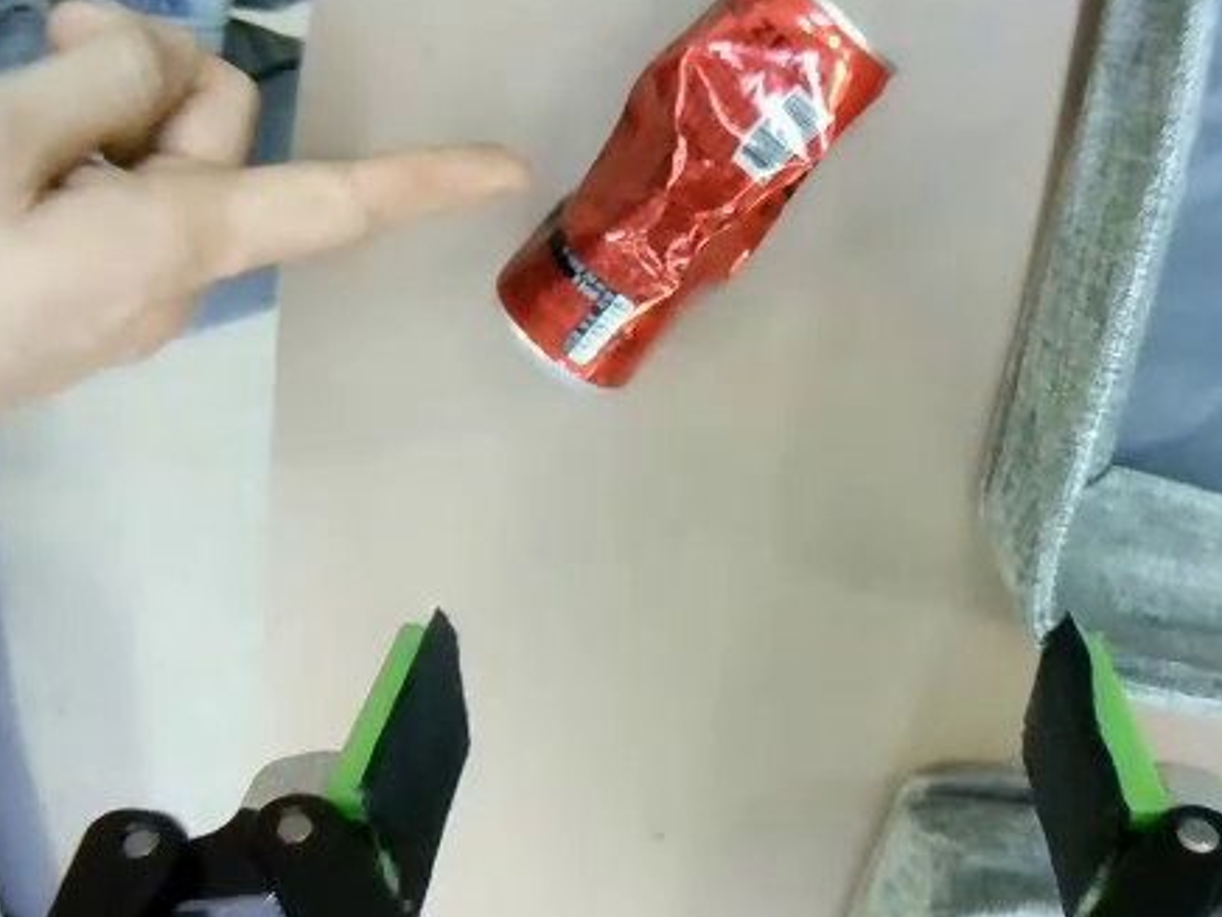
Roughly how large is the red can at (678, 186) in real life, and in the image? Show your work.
Real span ≈ 12.1 cm
Edges: (544, 355), (825, 2)
Apparent span = √((825 - 544)² + (355 - 2)²) = 451 px
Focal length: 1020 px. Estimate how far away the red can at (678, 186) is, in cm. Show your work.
Depth = focal length × real span / apparent span = 1020 × 12.1 / 451 = 27.4 cm
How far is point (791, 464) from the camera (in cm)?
33.2
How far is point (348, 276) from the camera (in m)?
0.335
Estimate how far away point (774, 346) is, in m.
0.322
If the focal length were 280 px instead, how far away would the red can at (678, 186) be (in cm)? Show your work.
Depth = focal length × real span / apparent span = 280 × 12.1 / 451 = 7.5 cm
